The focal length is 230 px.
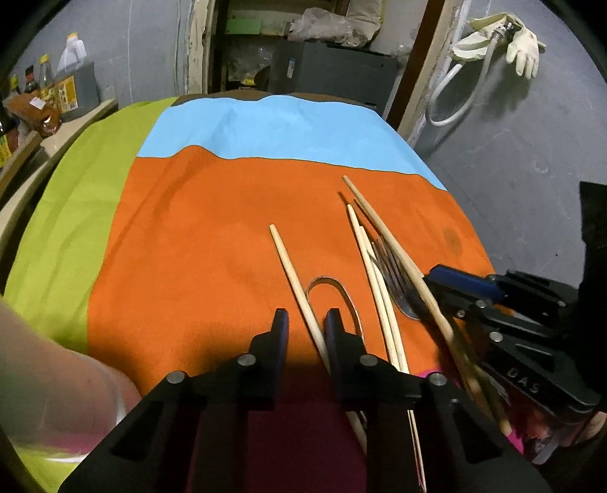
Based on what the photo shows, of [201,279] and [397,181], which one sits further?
[397,181]

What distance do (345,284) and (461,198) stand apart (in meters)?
0.76

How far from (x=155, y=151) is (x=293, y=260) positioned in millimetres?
171

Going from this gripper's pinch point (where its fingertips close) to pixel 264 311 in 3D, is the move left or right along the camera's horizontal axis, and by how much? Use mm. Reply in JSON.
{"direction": "left", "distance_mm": 22}

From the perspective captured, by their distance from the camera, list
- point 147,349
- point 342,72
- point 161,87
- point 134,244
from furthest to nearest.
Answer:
point 342,72 → point 161,87 → point 134,244 → point 147,349

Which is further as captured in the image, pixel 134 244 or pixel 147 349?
pixel 134 244

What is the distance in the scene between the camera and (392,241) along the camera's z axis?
0.488 ft

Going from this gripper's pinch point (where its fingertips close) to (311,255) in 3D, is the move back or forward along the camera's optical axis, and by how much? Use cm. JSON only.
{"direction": "forward", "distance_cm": 2.0}

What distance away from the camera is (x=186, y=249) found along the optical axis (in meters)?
0.13

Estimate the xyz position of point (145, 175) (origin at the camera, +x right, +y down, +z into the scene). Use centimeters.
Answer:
(-13.5, -6.8, 15.4)

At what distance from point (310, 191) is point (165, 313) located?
140mm

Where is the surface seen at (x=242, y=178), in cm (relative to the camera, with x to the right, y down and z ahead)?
(-5.1, -6.3, 17.7)

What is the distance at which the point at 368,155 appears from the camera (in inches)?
9.29

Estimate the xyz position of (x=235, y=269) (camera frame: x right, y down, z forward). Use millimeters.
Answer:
(-41, 8, 134)

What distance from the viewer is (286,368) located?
10.9 cm

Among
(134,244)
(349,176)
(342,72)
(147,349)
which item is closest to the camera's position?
(147,349)

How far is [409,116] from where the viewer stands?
2.159 ft

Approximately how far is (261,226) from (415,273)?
106 mm

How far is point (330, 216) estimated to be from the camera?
0.17m

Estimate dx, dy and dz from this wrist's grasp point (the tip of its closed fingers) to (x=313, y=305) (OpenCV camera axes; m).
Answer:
(0.005, -0.006, 0.001)

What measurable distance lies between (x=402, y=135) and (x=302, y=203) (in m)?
0.77

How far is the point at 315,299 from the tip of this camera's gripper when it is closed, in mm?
12

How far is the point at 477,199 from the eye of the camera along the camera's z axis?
59.1 cm

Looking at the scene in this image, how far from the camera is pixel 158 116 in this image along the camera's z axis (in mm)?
220

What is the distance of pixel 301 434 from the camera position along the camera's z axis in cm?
8.9

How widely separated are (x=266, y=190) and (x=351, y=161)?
102 mm

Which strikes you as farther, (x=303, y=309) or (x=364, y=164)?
(x=364, y=164)
